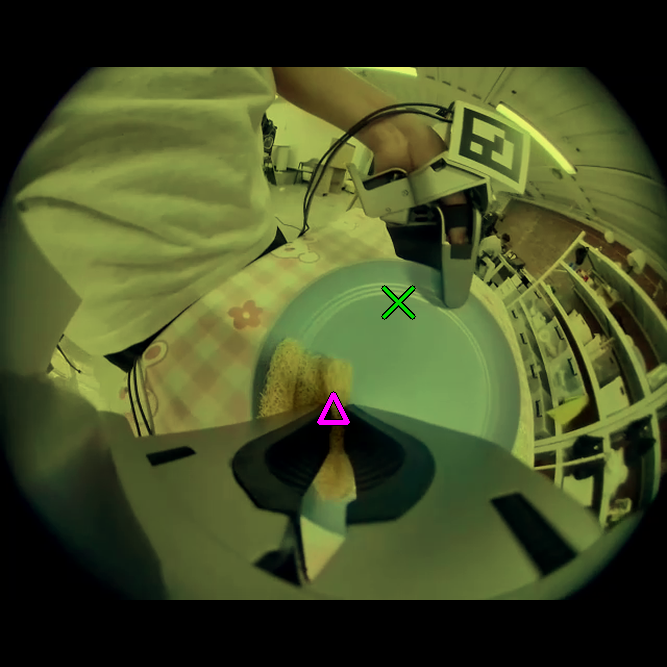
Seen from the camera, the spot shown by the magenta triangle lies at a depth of ten centimetres.
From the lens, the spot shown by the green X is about fifteen centimetres away.
